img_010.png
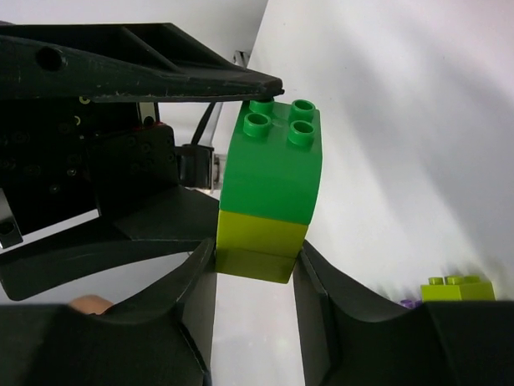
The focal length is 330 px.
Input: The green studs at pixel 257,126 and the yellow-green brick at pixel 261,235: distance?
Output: The green studs at pixel 257,126 and the yellow-green brick at pixel 261,235 are 0.039 meters apart.
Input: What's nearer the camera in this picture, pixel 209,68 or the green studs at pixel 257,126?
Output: In the depth comparison of pixel 209,68 and the green studs at pixel 257,126, the closer one is the green studs at pixel 257,126.
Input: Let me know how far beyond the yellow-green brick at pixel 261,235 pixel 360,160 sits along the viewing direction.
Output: With the yellow-green brick at pixel 261,235 set to zero depth, pixel 360,160 sits at 0.227 meters.
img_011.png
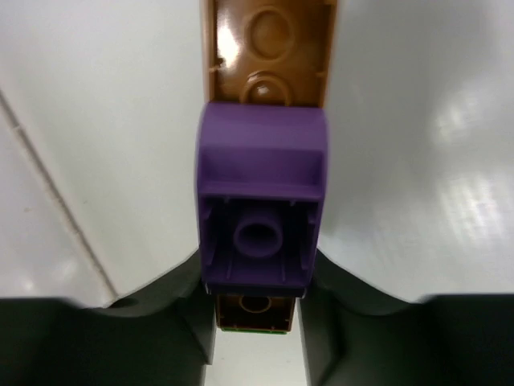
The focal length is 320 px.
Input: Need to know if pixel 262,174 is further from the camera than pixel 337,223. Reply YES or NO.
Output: NO.
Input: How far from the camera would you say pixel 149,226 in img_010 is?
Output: From the lens, pixel 149,226 in img_010 is about 0.160 meters away.
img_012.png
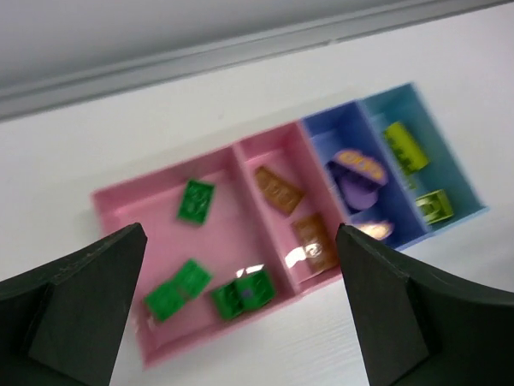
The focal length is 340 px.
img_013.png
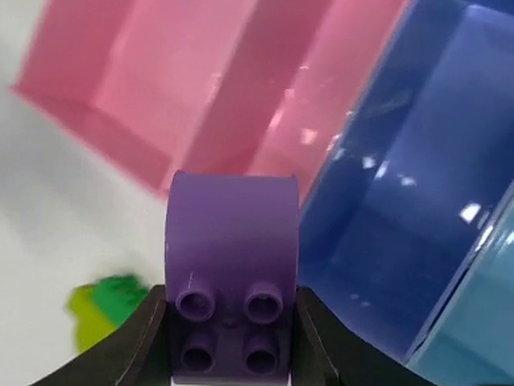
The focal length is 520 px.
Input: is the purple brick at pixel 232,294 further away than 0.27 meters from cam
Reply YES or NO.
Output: NO.
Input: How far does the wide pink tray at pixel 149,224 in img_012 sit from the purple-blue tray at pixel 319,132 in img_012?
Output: The real-world distance between the purple-blue tray at pixel 319,132 in img_012 and the wide pink tray at pixel 149,224 in img_012 is approximately 0.234 meters.
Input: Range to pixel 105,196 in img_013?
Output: The range from the camera to pixel 105,196 in img_013 is 0.397 meters.
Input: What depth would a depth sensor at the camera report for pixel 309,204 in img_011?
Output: Seen from the camera, pixel 309,204 in img_011 lies at a depth of 0.081 meters.
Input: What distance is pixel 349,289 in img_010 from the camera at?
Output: Measured from the camera, pixel 349,289 in img_010 is 0.086 meters away.
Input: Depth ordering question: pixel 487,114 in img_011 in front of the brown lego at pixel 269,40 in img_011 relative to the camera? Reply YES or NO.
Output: NO.
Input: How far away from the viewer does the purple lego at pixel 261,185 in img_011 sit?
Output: In camera coordinates, the purple lego at pixel 261,185 in img_011 has a depth of 0.077 meters.
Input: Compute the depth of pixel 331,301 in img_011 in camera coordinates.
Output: By my estimate, pixel 331,301 in img_011 is 0.074 meters from the camera.
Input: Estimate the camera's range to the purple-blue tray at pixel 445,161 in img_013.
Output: The camera sees the purple-blue tray at pixel 445,161 in img_013 at a depth of 0.279 meters.
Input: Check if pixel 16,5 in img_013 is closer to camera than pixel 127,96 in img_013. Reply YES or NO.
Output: NO.
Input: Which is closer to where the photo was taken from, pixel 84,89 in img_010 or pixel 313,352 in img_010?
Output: Measured from the camera, the closer of pixel 84,89 in img_010 and pixel 313,352 in img_010 is pixel 313,352 in img_010.
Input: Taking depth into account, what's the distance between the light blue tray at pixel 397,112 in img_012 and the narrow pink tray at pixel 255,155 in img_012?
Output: The vector from the light blue tray at pixel 397,112 in img_012 to the narrow pink tray at pixel 255,155 in img_012 has a length of 0.190 meters.
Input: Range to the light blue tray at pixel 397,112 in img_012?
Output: The light blue tray at pixel 397,112 in img_012 lies at roughly 0.424 meters from the camera.
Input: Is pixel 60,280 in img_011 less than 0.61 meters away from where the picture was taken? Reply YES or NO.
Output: YES.
